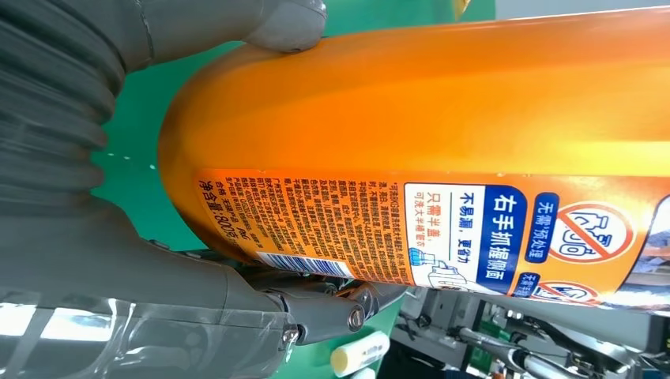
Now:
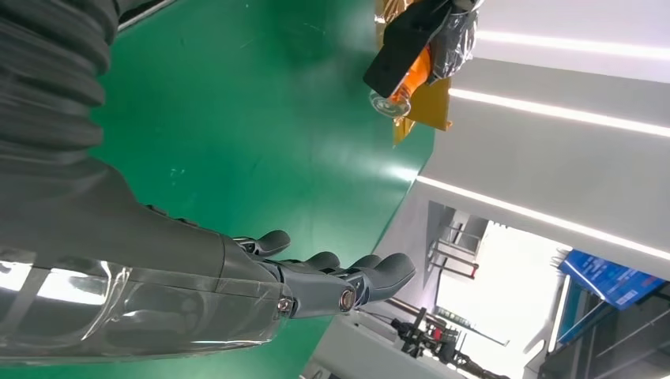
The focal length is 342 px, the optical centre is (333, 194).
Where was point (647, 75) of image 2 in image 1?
out of view
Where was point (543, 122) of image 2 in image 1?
out of view
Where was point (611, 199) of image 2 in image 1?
out of view
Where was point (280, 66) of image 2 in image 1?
out of view
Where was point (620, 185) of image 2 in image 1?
out of view
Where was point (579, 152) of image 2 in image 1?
out of view
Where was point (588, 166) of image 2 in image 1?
out of view
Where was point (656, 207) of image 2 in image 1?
out of view
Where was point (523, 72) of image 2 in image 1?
out of view
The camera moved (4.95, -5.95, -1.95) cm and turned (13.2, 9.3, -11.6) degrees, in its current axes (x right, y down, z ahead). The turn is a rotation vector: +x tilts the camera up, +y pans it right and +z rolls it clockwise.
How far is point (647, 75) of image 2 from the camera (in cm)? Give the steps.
In image 1: out of view, so can't triangulate
Depth by eye ~ 92.4 cm
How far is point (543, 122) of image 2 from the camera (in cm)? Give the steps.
In image 1: out of view, so can't triangulate
Depth by eye ~ 114.2 cm
